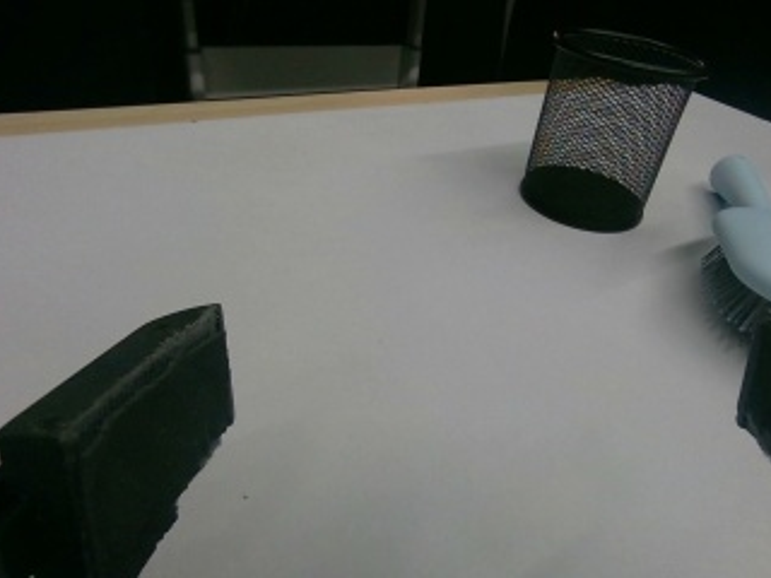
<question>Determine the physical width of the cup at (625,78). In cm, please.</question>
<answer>7.5 cm</answer>
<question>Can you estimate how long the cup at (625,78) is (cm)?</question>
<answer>12.3 cm</answer>
